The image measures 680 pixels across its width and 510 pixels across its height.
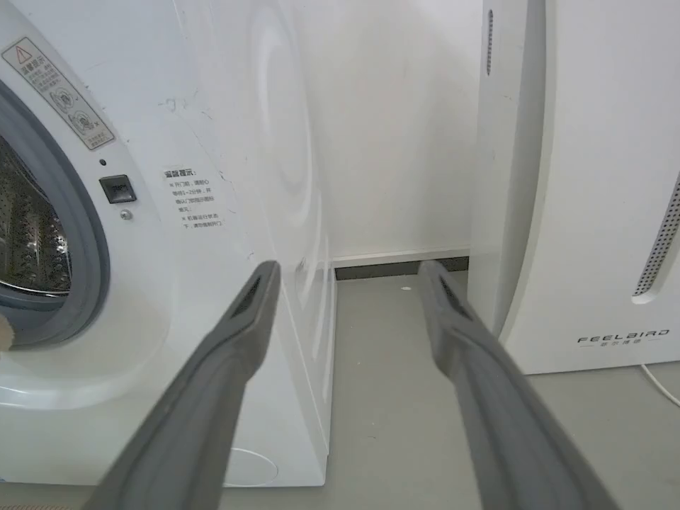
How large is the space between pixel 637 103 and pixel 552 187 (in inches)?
4.43

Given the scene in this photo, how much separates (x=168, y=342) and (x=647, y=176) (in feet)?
1.81

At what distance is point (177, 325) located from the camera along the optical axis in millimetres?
327

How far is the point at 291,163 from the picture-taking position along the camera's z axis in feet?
1.55

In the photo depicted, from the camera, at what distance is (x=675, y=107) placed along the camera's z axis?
344 millimetres

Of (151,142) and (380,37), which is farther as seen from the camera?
(380,37)

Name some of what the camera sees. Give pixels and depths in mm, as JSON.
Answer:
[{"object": "washing machine", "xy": [211, 212], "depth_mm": 263}]

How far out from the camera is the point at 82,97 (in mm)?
240

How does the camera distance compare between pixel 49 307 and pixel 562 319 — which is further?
pixel 562 319

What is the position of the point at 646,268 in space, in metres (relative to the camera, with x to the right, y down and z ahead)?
(0.414, 0.018, 0.456)

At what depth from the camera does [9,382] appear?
0.42m

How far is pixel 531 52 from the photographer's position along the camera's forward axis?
366mm

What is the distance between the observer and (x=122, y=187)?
277 mm

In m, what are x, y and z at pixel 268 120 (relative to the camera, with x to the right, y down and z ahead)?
(-0.077, -0.144, 0.371)

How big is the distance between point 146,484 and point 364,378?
2.174 ft

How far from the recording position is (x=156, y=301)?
0.34 metres

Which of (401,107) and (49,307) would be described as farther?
(401,107)

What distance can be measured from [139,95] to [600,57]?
0.41 meters
